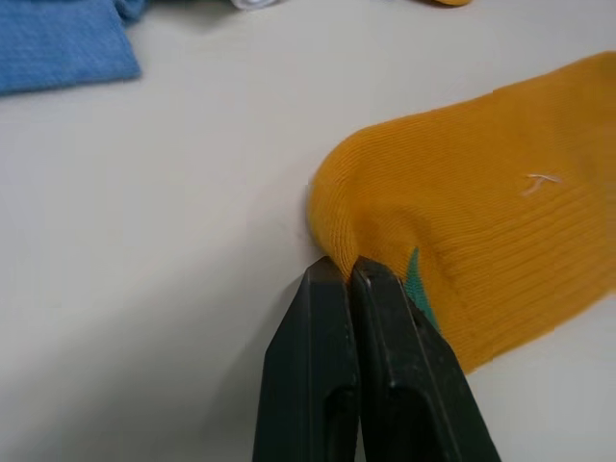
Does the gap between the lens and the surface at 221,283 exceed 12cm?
no
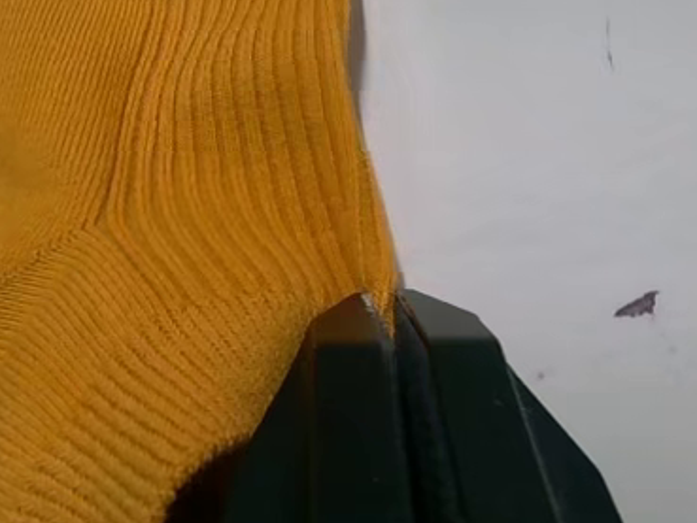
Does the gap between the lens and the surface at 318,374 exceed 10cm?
no
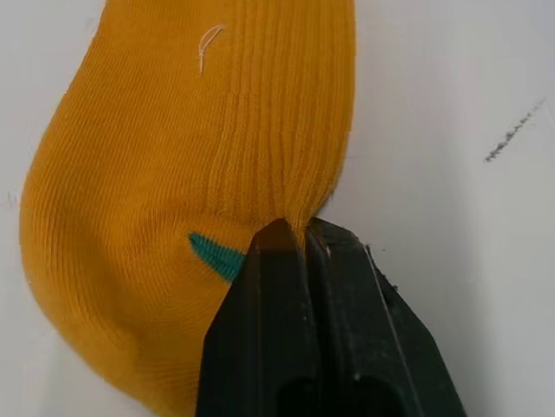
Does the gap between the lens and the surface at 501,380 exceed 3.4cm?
yes
